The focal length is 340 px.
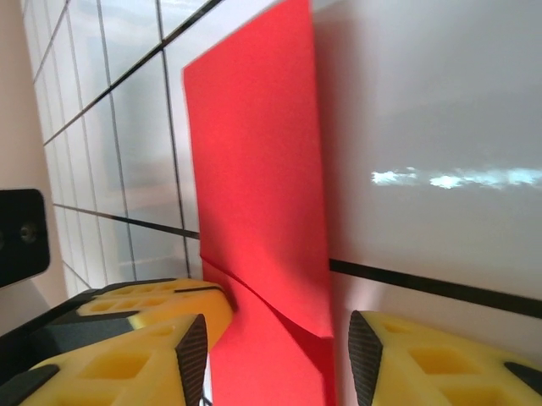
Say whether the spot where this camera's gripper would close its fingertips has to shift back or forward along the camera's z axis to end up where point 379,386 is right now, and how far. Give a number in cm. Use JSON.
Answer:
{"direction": "back", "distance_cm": 2.1}

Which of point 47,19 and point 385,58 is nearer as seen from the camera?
point 385,58

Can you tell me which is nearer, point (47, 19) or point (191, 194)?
point (191, 194)

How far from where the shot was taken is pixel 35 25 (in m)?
0.455

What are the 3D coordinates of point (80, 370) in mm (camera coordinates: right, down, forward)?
(-36, 31, 62)

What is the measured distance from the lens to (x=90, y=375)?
64 mm

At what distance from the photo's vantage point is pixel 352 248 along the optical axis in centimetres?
9.8

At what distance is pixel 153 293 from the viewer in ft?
0.503

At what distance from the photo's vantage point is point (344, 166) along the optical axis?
0.096 meters

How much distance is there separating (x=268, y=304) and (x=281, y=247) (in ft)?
0.084

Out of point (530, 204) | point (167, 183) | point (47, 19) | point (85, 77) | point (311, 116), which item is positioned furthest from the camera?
point (47, 19)

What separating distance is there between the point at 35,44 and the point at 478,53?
604mm

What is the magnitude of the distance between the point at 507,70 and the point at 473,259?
0.039 metres

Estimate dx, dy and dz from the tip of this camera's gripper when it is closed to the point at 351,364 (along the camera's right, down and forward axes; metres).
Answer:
(0.021, 0.011, 0.002)

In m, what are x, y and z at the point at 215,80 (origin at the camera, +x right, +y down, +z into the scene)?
(-0.022, -0.049, 0.130)

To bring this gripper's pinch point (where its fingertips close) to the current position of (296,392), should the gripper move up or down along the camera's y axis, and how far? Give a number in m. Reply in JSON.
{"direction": "down", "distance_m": 0.033}

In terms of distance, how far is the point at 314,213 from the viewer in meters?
0.100

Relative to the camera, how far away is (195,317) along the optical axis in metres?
0.086

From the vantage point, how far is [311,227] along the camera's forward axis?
101 millimetres

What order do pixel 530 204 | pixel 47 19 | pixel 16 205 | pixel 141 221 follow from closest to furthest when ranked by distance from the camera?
pixel 530 204, pixel 16 205, pixel 141 221, pixel 47 19

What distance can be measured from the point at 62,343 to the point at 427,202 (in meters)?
0.141

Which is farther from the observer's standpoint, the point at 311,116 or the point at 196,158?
the point at 196,158

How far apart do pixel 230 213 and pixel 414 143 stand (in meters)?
0.079

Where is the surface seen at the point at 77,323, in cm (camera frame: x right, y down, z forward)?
(-7.5, 4.5, 12.8)

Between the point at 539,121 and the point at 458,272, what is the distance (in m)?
0.035

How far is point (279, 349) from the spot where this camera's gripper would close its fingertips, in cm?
3.7

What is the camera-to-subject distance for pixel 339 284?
0.104 metres
